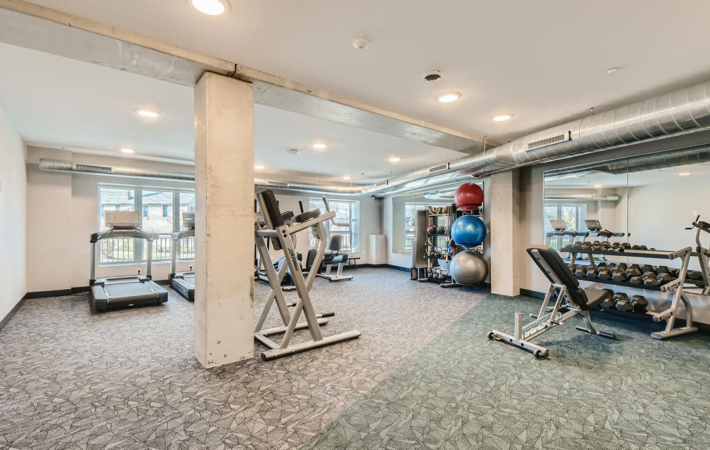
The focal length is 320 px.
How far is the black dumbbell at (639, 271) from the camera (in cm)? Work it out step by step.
Opposite edges: (625, 272), (653, 271)
Real size ≈ 34.4 cm
Size in the image = sqrt((653 - 625)^2 + (272 - 271)^2) = 28 px
Distance = focal length * real size / size in the image = 320 * 34.4 / 28 = 393.1 cm
